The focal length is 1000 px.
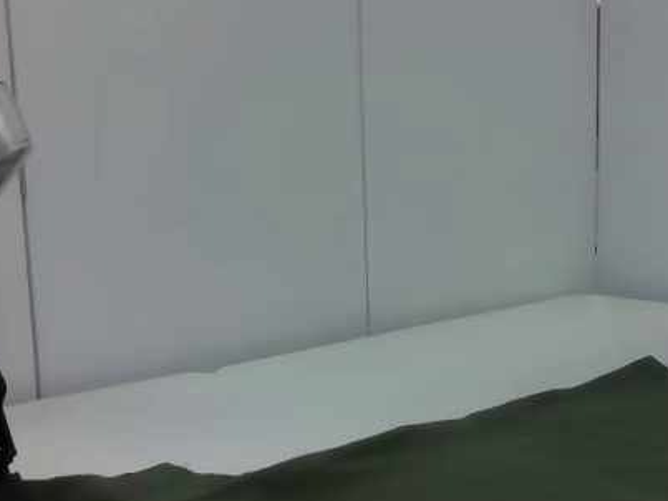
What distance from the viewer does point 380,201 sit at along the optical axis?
1.146m

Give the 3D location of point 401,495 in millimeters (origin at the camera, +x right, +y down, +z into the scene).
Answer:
(41, 146, 599)

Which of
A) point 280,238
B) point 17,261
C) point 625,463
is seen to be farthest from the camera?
point 280,238

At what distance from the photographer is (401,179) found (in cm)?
116.3

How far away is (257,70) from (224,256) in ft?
0.636

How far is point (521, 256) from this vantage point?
128.5 cm

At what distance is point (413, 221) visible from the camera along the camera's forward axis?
1178mm

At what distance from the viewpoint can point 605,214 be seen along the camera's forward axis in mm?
1340

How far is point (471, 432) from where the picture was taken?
724 millimetres

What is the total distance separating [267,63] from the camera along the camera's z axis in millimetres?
1042

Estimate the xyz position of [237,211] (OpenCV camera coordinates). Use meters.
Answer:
(-0.099, -0.040, 1.036)

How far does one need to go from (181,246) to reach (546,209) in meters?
0.527

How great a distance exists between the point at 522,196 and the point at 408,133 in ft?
0.669

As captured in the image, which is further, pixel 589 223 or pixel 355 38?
pixel 589 223

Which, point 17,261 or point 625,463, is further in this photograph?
point 17,261

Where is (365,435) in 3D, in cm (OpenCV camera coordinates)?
(2.3, 13.7, 74.3)

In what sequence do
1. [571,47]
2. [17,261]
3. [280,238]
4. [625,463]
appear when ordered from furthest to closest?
[571,47], [280,238], [17,261], [625,463]

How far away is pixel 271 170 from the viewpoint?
1056 mm

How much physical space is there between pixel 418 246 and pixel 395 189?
76mm

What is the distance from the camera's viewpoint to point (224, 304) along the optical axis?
3.389ft

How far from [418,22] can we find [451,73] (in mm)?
76

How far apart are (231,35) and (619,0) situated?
55.4 centimetres
